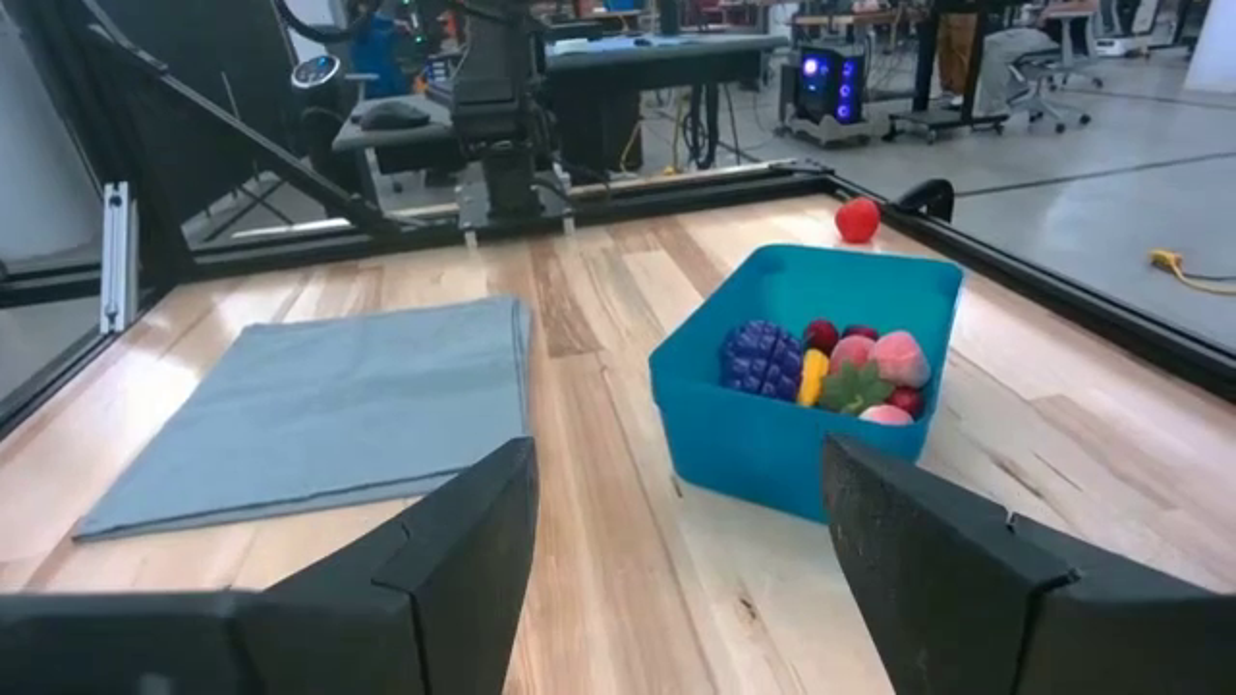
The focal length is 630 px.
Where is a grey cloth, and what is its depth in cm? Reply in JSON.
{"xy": [344, 408], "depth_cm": 40.3}
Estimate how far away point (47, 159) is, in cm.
307.3
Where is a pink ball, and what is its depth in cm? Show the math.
Position in the image: (898, 356)
Edges: (885, 335), (915, 387)
Apparent size = √((915 − 885)² + (387 − 335)²) = 60 px
Physical size ≈ 3.3 cm
Distance from the camera = focal length × physical size / apparent size = 630 × 3.3 / 60 = 34.6 cm
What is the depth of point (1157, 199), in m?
3.07
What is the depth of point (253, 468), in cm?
35.6
